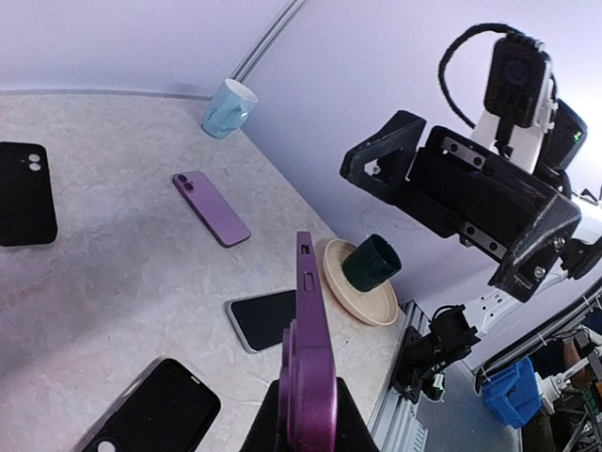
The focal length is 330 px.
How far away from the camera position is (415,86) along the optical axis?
0.666 meters

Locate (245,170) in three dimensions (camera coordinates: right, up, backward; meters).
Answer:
(-0.116, 0.113, -0.664)

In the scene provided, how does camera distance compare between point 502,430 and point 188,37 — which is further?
point 502,430

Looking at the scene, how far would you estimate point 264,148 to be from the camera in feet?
2.834

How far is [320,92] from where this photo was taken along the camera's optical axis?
2.507 feet

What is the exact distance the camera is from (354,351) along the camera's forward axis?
0.507 m

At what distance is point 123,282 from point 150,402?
5.25 inches

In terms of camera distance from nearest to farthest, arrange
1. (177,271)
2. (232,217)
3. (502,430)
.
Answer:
(177,271), (232,217), (502,430)

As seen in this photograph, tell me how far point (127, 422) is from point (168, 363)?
78 millimetres

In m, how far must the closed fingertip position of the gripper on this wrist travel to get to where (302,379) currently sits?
0.044

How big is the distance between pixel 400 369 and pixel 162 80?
0.761 metres

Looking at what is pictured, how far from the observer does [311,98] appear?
0.776 m

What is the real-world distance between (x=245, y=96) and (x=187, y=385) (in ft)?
1.742

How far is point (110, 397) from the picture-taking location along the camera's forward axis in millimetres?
234

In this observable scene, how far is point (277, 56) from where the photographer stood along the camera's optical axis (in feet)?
2.587

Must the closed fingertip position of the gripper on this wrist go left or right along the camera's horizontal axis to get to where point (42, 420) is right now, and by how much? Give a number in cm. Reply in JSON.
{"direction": "left", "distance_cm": 20.9}

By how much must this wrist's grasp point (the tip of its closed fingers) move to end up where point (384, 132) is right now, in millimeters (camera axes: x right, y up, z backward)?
(46, 105, -90)

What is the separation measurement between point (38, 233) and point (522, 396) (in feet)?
3.550

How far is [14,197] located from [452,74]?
31.25 inches

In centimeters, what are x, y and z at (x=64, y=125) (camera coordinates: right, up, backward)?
(-35.4, 15.0, -39.2)

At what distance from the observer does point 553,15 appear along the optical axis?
47.9cm

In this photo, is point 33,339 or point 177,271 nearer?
point 33,339

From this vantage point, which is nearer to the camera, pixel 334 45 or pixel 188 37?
pixel 188 37

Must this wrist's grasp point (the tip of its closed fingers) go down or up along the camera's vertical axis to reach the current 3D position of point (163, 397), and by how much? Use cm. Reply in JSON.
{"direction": "down", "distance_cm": 11.0}

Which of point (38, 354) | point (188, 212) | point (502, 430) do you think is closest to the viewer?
point (38, 354)

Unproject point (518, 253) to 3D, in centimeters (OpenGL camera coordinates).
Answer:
(9.2, -1.1, -12.0)

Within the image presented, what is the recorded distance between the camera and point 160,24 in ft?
1.670
